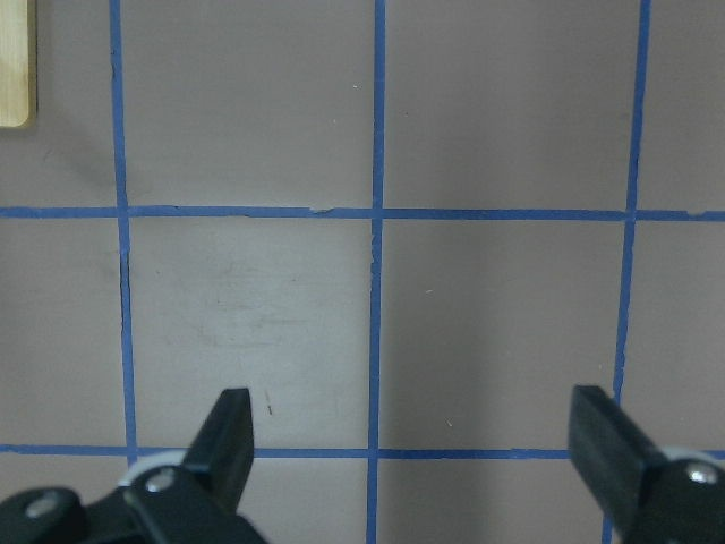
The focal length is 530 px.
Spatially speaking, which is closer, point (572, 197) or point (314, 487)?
point (572, 197)

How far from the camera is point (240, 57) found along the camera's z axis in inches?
18.85

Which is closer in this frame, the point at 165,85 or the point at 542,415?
the point at 165,85

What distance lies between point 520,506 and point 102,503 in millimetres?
511

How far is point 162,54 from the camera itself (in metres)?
0.479

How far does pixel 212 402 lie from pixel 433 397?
216mm

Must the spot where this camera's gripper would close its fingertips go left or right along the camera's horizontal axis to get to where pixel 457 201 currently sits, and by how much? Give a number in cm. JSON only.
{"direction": "right", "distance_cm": 6.8}

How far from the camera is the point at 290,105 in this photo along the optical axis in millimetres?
484

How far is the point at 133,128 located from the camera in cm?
48.6

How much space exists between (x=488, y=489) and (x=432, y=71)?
406mm

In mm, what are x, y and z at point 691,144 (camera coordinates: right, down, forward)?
(296, -116, 489)

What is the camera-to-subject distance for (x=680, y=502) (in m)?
0.090

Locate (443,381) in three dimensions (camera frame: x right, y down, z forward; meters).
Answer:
(0.070, 0.108, 0.516)

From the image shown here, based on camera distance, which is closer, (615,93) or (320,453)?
(615,93)

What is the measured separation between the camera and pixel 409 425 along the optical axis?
0.521 m

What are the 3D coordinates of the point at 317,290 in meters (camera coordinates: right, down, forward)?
(-0.051, 0.020, 0.505)

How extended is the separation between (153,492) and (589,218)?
0.478m

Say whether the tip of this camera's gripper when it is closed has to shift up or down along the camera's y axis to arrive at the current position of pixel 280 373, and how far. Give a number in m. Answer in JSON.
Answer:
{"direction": "down", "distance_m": 0.061}

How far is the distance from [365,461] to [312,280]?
188mm

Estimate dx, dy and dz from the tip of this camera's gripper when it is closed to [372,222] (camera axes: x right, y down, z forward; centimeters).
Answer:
(-1.1, -8.3, 33.8)

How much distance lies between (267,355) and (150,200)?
0.183 metres

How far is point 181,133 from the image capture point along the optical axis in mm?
487

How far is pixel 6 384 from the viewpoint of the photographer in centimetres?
51.4

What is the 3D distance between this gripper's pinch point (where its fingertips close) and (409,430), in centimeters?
38.2

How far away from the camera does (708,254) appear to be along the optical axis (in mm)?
501
